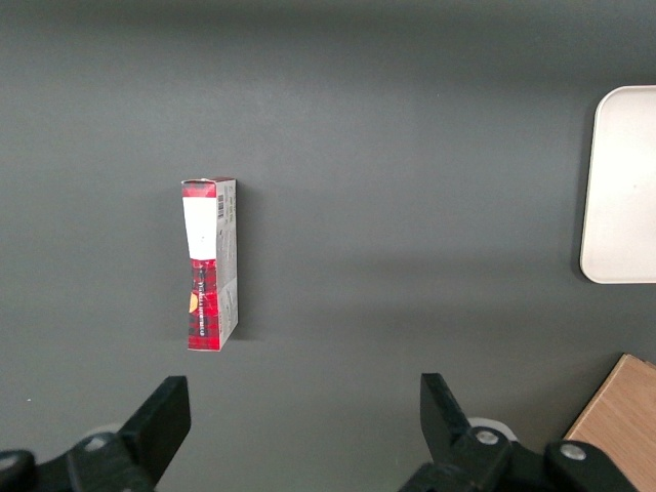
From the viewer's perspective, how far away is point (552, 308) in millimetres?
558

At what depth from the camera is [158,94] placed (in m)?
0.500

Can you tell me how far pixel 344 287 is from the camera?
550 millimetres

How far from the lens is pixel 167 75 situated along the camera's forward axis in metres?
0.496

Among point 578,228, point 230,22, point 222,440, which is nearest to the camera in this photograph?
point 230,22

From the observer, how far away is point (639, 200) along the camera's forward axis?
531mm

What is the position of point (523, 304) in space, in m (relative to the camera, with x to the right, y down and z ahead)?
(0.271, 0.075, 0.557)

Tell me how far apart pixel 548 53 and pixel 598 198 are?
0.199 metres

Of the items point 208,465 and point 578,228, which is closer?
point 578,228

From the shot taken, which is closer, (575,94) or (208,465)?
(575,94)

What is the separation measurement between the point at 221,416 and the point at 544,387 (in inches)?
18.79

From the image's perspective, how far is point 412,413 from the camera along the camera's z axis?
609 millimetres

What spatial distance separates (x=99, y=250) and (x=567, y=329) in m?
0.660

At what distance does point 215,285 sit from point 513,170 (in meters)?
0.405

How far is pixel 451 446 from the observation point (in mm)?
101

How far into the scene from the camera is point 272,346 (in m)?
0.564

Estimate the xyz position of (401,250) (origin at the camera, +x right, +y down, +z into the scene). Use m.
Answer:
(0.096, -0.001, 0.541)

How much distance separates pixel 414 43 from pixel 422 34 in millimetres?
14

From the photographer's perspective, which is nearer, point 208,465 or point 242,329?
point 242,329

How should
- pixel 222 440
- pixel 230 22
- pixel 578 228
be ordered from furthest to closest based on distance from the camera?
pixel 222 440 → pixel 578 228 → pixel 230 22

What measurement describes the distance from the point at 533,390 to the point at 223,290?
1.529ft

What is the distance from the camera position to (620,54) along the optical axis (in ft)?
1.632

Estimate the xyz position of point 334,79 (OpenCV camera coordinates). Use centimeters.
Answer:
(0.5, -21.7, 49.9)
